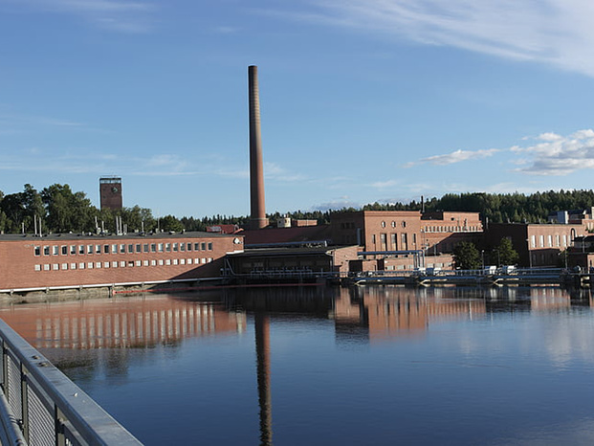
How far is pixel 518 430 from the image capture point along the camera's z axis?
17.7 m

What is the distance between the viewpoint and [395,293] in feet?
216

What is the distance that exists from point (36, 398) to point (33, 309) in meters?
55.2

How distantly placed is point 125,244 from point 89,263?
15.7 ft

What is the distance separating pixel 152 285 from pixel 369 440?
64707mm

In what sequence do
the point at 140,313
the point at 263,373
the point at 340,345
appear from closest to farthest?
the point at 263,373 < the point at 340,345 < the point at 140,313

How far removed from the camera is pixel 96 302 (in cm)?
6455

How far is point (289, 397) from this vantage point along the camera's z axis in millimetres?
22207

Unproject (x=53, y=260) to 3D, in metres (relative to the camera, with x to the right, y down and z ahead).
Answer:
(-25.73, 3.99, 71.69)

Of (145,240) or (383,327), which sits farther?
(145,240)

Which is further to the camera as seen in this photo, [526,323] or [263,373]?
[526,323]

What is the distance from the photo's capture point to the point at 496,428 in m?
17.9

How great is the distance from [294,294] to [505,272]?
82.5 feet

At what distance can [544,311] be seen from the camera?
45240 millimetres

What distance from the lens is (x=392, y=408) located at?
2028 centimetres

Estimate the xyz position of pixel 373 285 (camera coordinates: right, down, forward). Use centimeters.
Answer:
(871, 714, 7690)

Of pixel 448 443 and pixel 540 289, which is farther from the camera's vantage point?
pixel 540 289

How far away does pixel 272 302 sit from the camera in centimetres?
5906

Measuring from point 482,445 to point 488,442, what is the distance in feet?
0.88

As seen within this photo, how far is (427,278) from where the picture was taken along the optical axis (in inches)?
2968

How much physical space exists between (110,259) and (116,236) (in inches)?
117

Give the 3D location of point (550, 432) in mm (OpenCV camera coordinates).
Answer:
(6608, 5450, 17562)

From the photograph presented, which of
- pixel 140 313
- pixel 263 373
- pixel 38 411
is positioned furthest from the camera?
pixel 140 313
